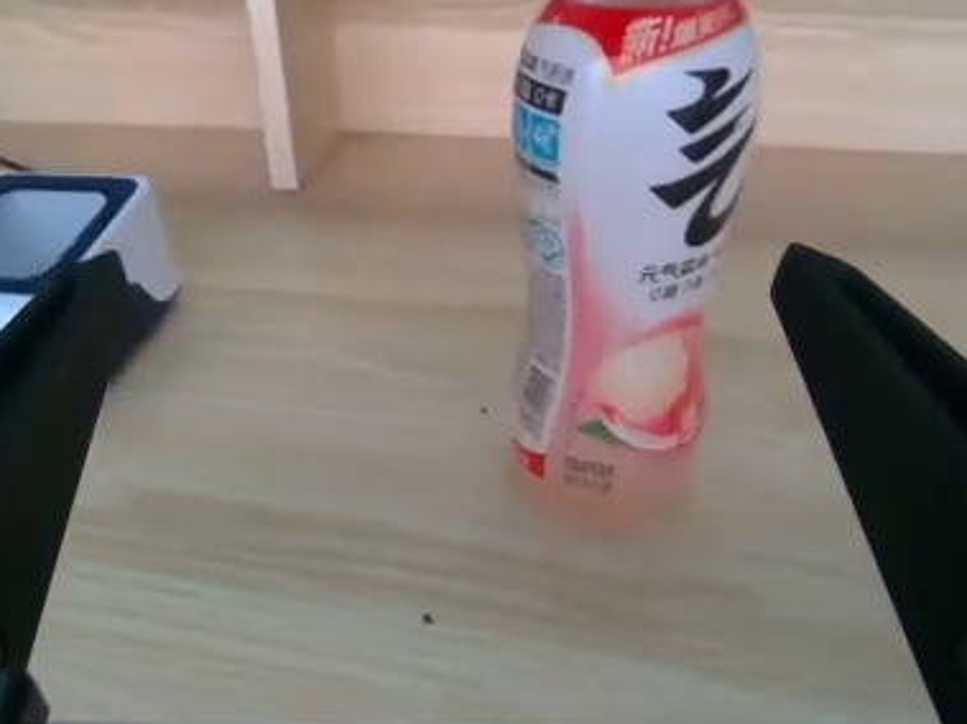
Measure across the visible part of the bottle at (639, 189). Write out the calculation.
Real span ≈ 5.8 cm
Opposite edges: (524, 189), (738, 189)
Span in pixels = 738 - 524 = 214 px
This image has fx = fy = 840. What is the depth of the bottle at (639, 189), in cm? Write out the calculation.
Distance = focal length × real span / span in pixels = 840 × 5.8 / 214 = 22.8 cm
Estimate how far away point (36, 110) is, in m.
0.697
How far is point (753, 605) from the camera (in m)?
0.272
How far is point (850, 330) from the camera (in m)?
0.101
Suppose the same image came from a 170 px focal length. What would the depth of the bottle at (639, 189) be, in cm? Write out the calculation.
Distance = focal length × real span / span in pixels = 170 × 5.8 / 214 = 4.6 cm
